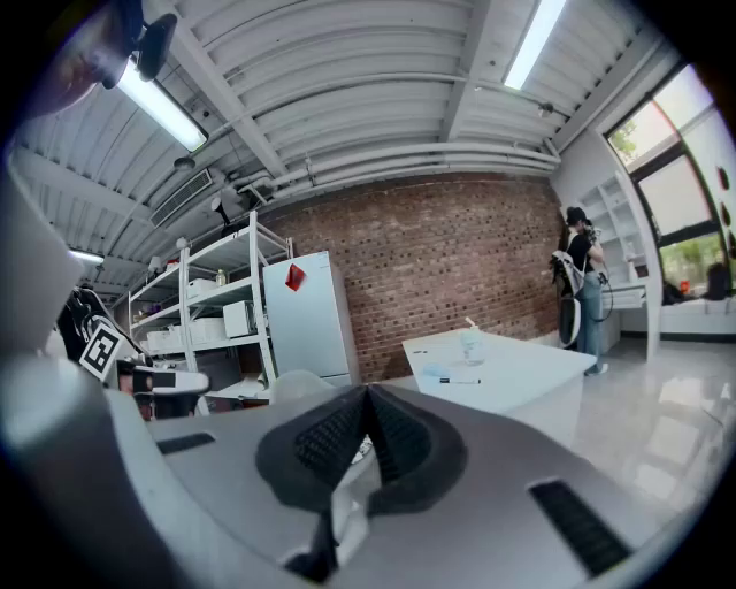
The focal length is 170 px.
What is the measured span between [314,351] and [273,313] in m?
0.408

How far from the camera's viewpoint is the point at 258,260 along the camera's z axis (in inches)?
49.86

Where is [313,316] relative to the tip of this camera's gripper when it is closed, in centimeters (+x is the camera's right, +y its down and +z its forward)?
(-36.7, 8.8, 103.1)

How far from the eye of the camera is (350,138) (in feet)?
5.013

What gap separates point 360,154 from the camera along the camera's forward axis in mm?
1430

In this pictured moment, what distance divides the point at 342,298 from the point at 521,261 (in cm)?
208.2

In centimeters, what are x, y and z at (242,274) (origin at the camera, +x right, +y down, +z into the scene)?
(-156.6, -26.8, 186.7)

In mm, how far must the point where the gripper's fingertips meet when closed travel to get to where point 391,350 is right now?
1675

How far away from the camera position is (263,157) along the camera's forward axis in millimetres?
1298

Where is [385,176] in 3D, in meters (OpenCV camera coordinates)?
(0.202, -1.427, 1.836)

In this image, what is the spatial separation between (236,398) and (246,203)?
219.4 cm

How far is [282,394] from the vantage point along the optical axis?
0.812 meters

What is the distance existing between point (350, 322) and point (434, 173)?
6.691 feet

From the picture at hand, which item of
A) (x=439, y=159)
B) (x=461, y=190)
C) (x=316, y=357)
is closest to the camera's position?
(x=316, y=357)

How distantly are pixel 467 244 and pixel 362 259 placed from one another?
1159 millimetres

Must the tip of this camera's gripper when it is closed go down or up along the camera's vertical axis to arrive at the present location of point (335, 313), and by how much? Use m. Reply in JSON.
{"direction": "down", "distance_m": 0.062}

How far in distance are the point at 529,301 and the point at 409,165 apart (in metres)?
2.091

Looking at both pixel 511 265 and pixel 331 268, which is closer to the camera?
pixel 331 268

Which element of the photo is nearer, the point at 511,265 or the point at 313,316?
the point at 313,316

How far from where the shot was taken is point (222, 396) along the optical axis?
1.073m

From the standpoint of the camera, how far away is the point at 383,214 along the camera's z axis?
181.2cm

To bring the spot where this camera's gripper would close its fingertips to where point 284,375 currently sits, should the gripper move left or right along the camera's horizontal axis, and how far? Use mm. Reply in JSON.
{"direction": "left", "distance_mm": 476}

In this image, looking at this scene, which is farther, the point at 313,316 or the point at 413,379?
the point at 413,379

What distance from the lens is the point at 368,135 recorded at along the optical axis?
59.63 inches

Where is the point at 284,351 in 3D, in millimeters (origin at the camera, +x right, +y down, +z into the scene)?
(-595, 391, 1130)

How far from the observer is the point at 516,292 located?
1.630 meters

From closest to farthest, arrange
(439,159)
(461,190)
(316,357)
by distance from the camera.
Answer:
(316,357), (439,159), (461,190)
